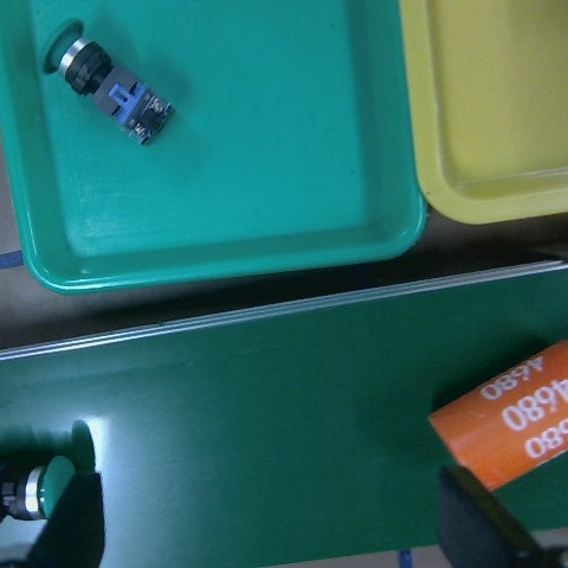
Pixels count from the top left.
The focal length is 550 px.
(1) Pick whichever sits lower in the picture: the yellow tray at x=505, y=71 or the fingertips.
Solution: The fingertips
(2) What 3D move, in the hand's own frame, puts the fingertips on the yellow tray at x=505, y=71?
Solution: Right 158 millimetres, up 167 millimetres, forward 195 millimetres
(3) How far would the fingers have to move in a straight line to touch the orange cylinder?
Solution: 161 millimetres
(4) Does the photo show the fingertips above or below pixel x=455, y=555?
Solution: Above
